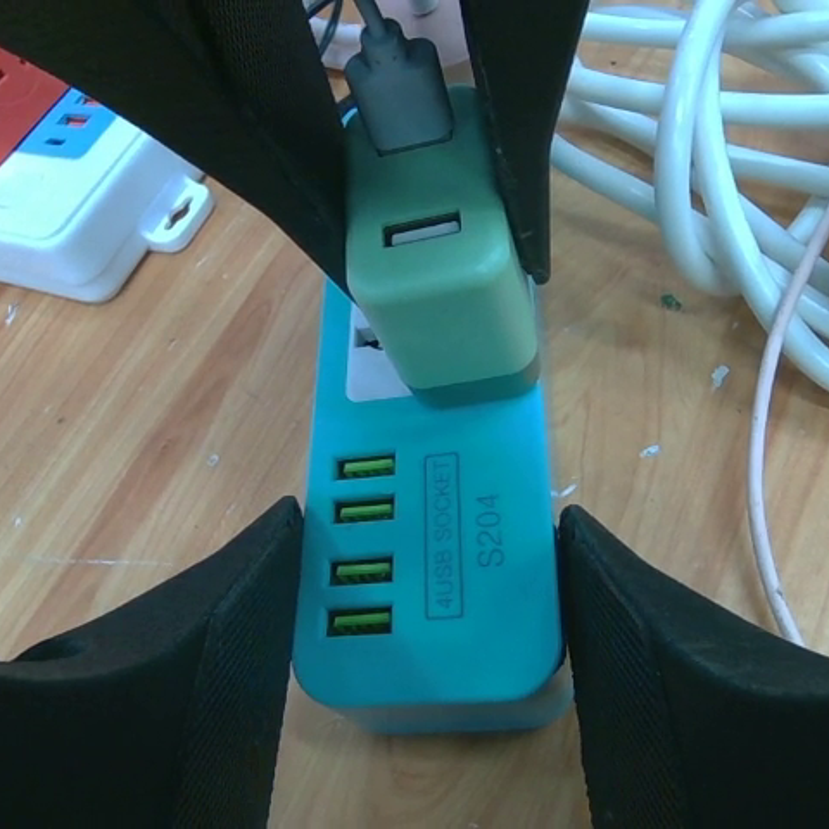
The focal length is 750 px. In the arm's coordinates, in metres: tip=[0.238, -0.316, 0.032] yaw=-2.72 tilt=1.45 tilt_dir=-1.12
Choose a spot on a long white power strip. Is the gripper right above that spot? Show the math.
Long white power strip: pixel (47, 225)
Spot straight below the gripper: (436, 514)
Gap right in the picture ≈ -0.115 m
Gap up in the picture ≈ 0.096 m
Picture right, in the arm's axes = (cos(yaw), sin(yaw)) = (cos(-2.72), sin(-2.72)) = (-0.912, -0.409)
Picture up, in the arm's axes = (-sin(yaw), cos(yaw)) = (0.409, -0.912)
Move = gap right × picture right + gap up × picture up = -0.115 × (-0.912, -0.409) + 0.096 × (0.409, -0.912) = (0.144, -0.041) m
Target = tip + move = (0.238, -0.316) + (0.144, -0.041) = (0.382, -0.357) m
Distance to move = √(0.144² + (-0.041)²) = 0.150 m
Lined up (within 0.02 m)? 0.150 ≥ 0.02, so no
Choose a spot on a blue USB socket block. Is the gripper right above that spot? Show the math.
Blue USB socket block: pixel (429, 638)
Spot straight below the gripper: (436, 514)
Gap right in the picture ≈ 0.001 m
Gap up in the picture ≈ -0.027 m
Picture right, in the arm's axes = (cos(yaw), sin(yaw)) = (cos(-2.72), sin(-2.72)) = (-0.912, -0.409)
Picture up, in the arm's axes = (-sin(yaw), cos(yaw)) = (0.409, -0.912)
Move = gap right × picture right + gap up × picture up = 0.001 × (-0.912, -0.409) + (-0.027) × (0.409, -0.912) = (-0.012, 0.024) m
Target = tip + move = (0.238, -0.316) + (-0.012, 0.024) = (0.226, -0.292) m
Distance to move = √((-0.012)² + 0.024²) = 0.027 m
Lined up (within 0.02 m)? 0.027 ≥ 0.02, so no
